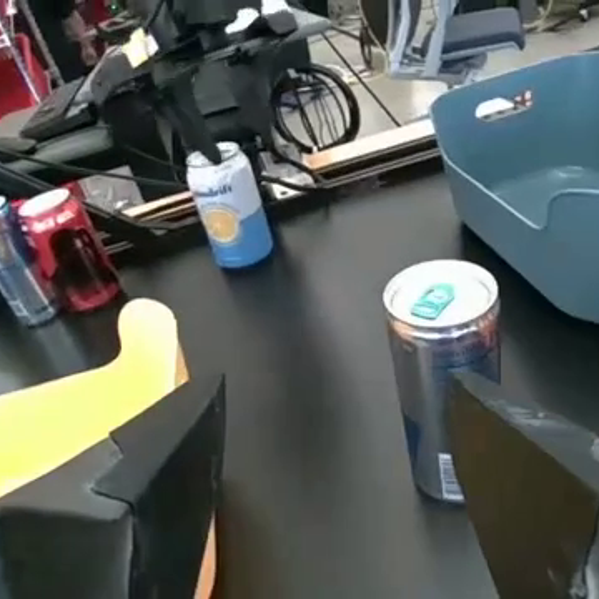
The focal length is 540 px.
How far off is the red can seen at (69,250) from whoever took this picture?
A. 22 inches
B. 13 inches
A
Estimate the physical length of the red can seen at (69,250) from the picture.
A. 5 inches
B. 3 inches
A
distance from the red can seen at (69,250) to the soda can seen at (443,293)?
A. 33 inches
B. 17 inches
B
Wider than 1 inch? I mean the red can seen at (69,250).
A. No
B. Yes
B
